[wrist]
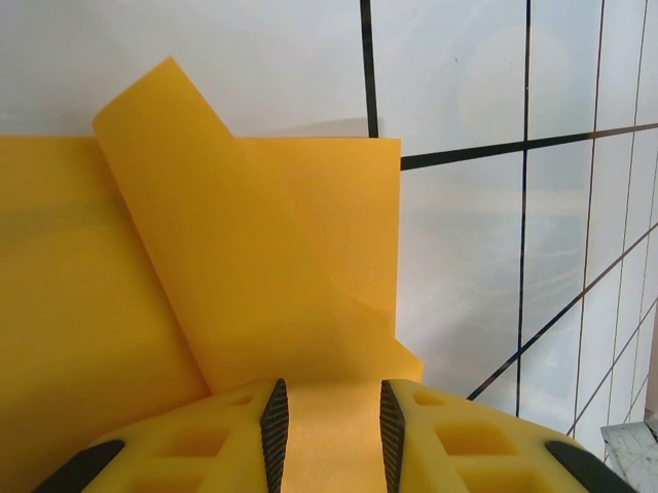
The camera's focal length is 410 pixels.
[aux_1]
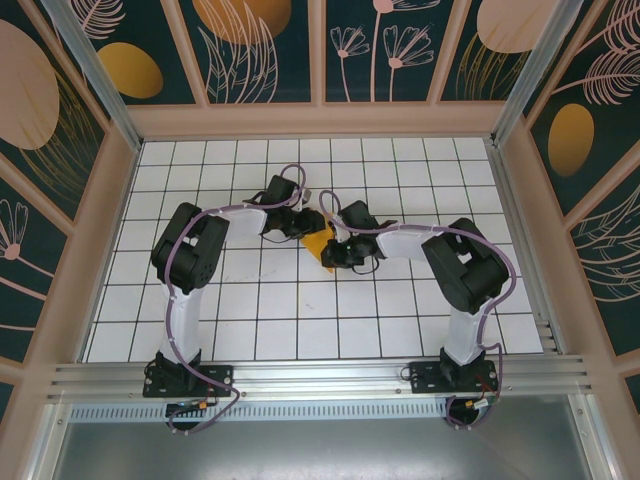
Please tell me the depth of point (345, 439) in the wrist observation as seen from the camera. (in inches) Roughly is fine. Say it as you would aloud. four inches
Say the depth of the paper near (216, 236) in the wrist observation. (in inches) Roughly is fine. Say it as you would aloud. three inches
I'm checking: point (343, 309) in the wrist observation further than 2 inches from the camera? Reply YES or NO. YES
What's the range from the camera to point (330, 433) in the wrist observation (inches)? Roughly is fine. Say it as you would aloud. four inches
